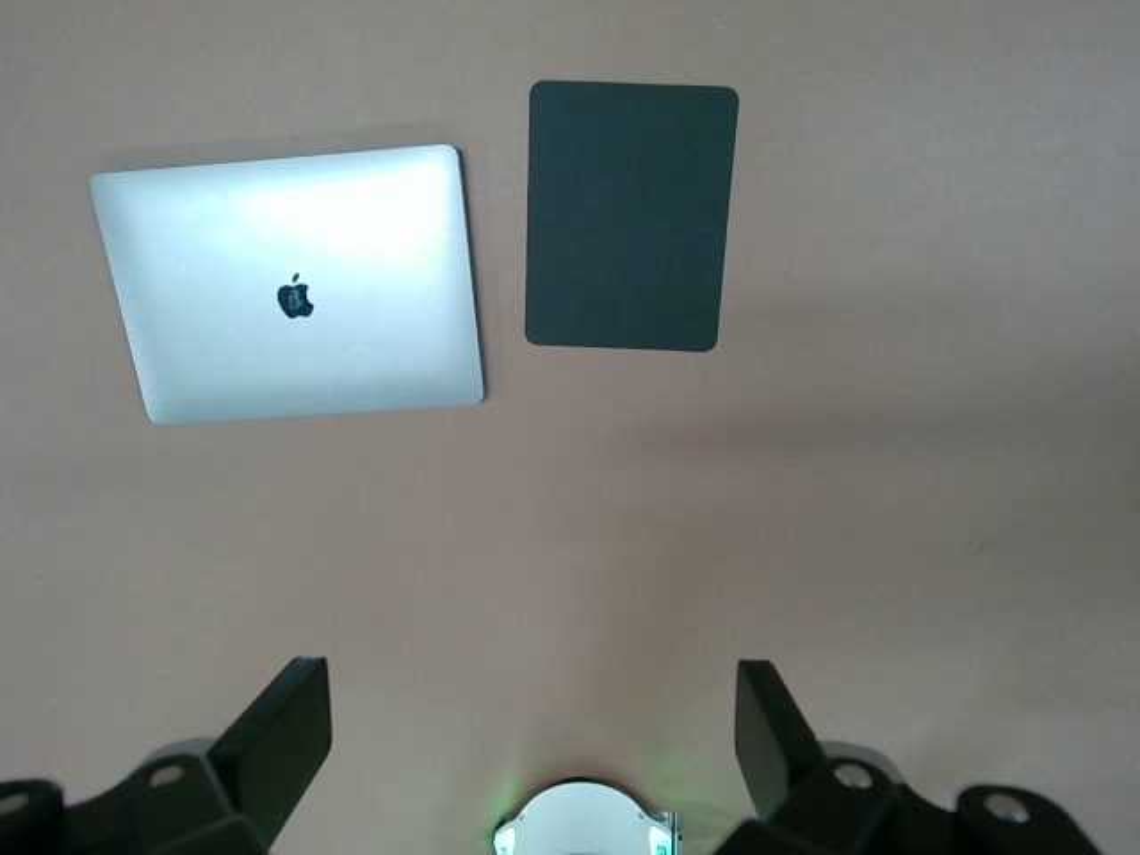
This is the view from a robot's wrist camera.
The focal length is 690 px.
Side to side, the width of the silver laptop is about 0.213 m.
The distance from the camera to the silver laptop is 0.580 m.
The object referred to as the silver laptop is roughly 0.309 m long.
